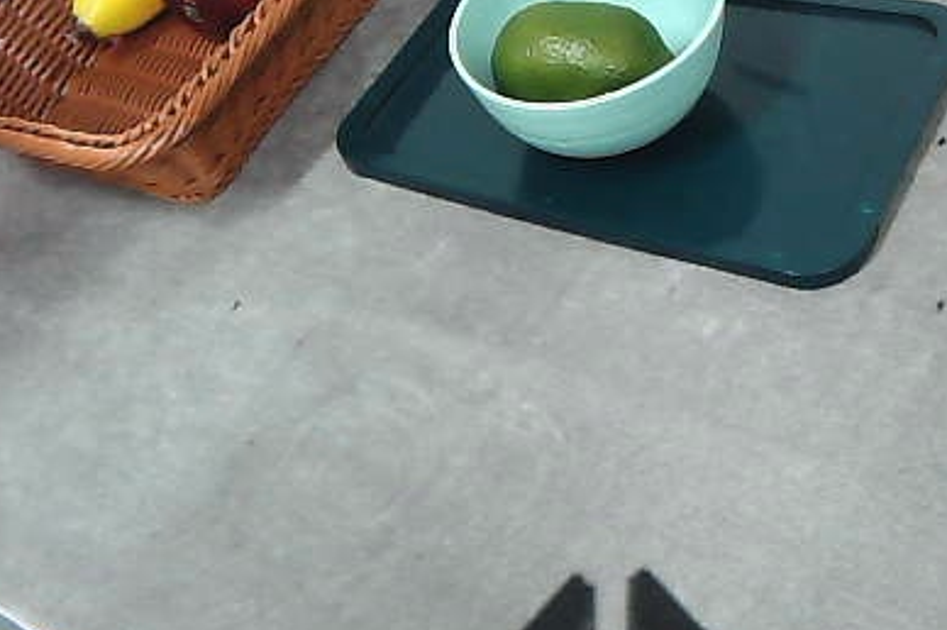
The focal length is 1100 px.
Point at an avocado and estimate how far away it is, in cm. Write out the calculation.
Position in the image: (577, 47)
Endpoints: (494, 51), (669, 51)
Apparent span = 669 − 494 = 175 px
Physical span ≈ 7.6 cm
Depth = focal length × physical span / apparent span = 1100 × 7.6 / 175 = 47.8 cm
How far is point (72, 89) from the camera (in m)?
0.601
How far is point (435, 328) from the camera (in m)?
0.458
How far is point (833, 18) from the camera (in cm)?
51.0
